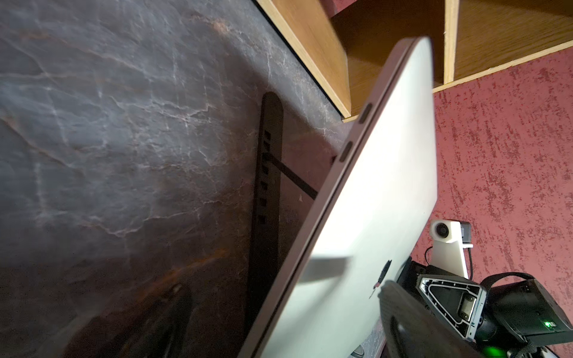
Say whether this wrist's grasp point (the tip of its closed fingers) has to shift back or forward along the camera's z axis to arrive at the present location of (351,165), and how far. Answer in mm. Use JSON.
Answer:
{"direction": "back", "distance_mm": 21}

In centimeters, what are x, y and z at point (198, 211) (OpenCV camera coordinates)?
(-5.4, 2.0, 12.7)

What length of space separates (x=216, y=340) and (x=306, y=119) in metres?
0.234

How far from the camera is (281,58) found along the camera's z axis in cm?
24.2

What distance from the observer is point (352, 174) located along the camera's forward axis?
7.5cm

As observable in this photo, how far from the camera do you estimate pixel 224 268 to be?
5.36 inches

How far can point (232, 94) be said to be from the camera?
167 mm

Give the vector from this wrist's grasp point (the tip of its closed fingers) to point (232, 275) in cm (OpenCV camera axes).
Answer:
(-3.6, 1.4, 4.5)

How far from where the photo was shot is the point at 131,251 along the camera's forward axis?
3.80 inches

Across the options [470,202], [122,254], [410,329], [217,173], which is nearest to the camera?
[410,329]

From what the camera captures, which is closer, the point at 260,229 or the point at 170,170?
the point at 170,170

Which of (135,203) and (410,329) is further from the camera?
(135,203)

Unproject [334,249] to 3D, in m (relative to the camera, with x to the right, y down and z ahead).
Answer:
(0.022, 0.030, 0.089)

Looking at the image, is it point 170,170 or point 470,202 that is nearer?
point 170,170

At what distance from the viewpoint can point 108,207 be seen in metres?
0.092

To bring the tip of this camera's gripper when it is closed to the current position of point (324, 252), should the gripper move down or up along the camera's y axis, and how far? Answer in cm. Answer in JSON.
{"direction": "up", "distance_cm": 2.2}

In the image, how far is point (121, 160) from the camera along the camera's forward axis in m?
0.099

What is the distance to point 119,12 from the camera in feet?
0.354

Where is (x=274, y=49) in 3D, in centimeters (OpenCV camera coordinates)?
(-1.1, -13.8, 23.2)

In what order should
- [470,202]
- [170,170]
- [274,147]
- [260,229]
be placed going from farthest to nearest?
[470,202], [274,147], [260,229], [170,170]

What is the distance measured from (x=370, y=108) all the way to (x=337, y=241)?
0.174 ft

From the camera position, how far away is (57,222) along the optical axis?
0.258ft

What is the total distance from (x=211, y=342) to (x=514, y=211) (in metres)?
0.842

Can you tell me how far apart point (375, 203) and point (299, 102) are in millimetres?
190

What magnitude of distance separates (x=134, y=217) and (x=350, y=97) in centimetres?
39.4

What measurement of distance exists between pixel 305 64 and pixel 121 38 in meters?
0.219

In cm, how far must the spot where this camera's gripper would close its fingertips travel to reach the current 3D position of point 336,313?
5.7
